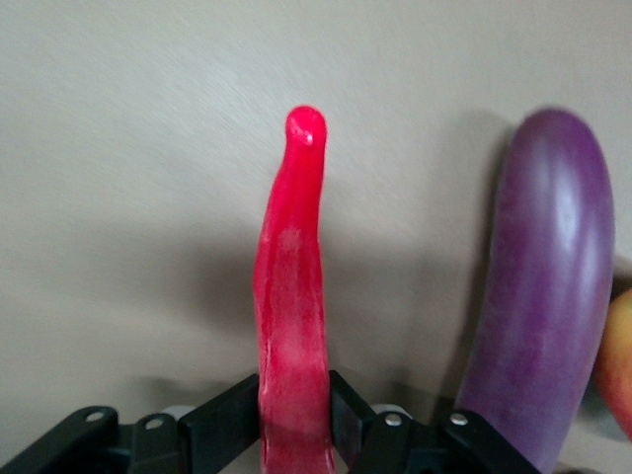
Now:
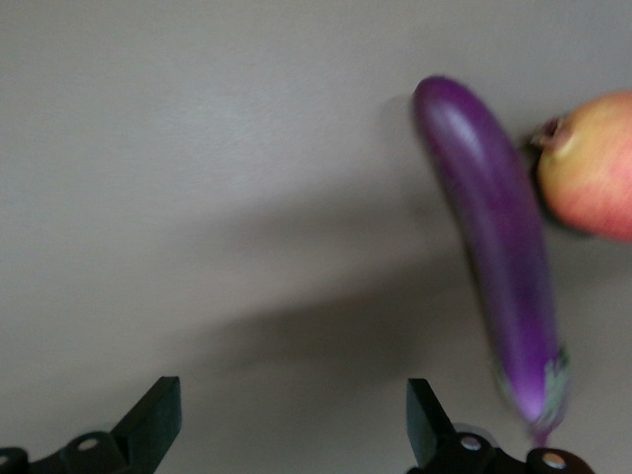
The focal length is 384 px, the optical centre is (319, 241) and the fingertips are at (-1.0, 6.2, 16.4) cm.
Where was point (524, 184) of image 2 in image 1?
[599, 323]
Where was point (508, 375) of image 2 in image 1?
out of view
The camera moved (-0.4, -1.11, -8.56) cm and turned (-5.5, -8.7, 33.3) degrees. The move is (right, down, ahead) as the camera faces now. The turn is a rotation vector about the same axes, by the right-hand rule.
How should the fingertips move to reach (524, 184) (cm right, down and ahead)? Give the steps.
Match in image 1: (599, 323)
Lens distortion: small
Corrected for the turn = (599, 323) rotated by (5.5, 8.7, -33.3) degrees = (687, 87)
Disparity in x = 687 - 524 = 163 px
Pixels from centre = 687 - 319 = 368 px
Depth = (focal length · move right - pixels from centre · move ahead) / disparity = (384 · (-0.4) - 368 · (-8.56)) / 163 = (-153.6 - (-3150.08)) / 163 = 2996.48 / 163 = 18.4 cm
Right of the camera ≈ 10.0 cm
Down from the camera ≈ -2.8 cm
From the fingertips = (right, down, depth) - fingertips = (10.0, -2.8, 18.4) - (-1.0, 6.2, 16.4) = (11.0, -9.0, 2.0) cm
Between the fingers? no
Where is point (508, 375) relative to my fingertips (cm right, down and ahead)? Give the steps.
Match in image 1: out of view, so can't triangulate
Estimated depth ≈ 21.7 cm
Right of the camera ≈ 10.8 cm
Down from the camera ≈ 7.7 cm
From the fingertips = (right, down, depth) - fingertips = (10.8, 7.7, 21.7) - (-1.0, 6.2, 16.4) = (11.8, 1.5, 5.3) cm
Between the fingers? no
